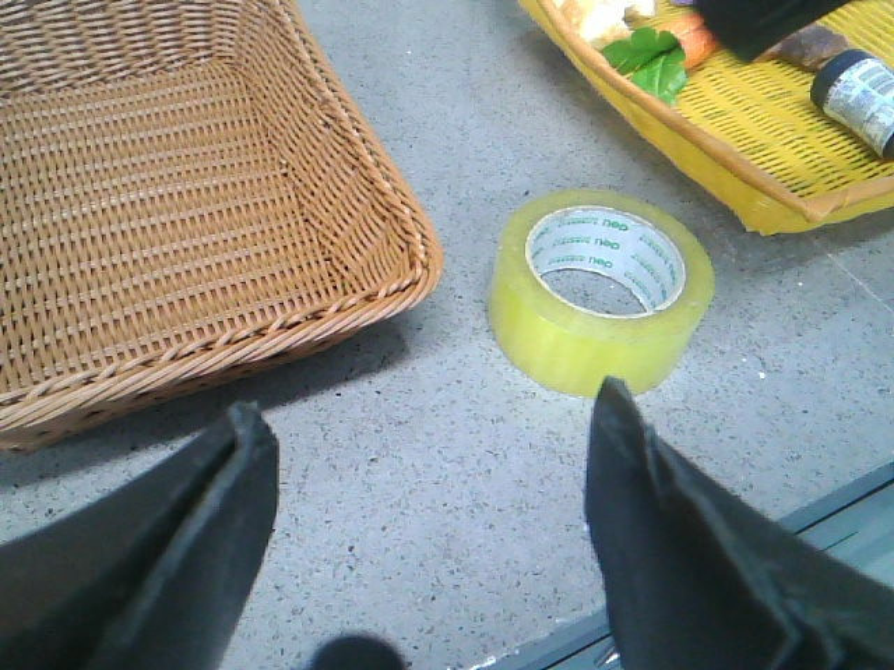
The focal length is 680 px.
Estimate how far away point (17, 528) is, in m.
0.29
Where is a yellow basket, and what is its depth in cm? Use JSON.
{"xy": [746, 133], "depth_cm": 50.6}
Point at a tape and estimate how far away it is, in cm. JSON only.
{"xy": [612, 236], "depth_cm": 38.9}
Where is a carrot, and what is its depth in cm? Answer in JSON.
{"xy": [690, 31], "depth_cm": 53.0}
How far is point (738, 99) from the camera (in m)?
0.54
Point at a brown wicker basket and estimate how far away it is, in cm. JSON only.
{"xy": [213, 219], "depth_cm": 40.0}
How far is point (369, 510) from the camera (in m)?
0.30
